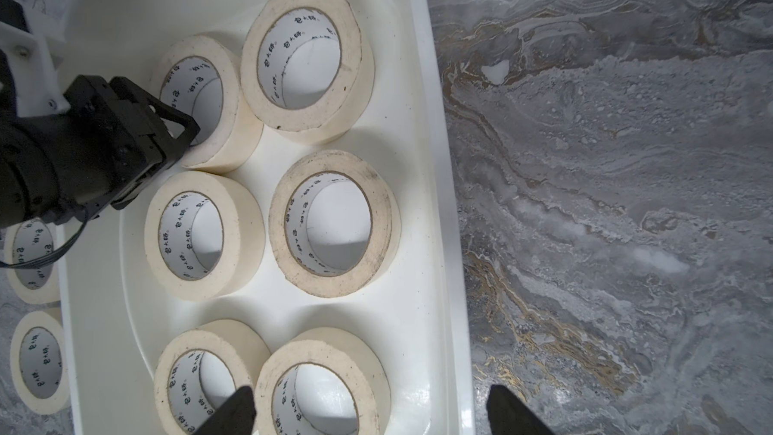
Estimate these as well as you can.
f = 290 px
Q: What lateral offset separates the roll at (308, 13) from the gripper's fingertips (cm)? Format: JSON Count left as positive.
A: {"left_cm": 6.0}
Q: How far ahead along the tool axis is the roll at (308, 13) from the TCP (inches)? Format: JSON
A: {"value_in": 9.7}
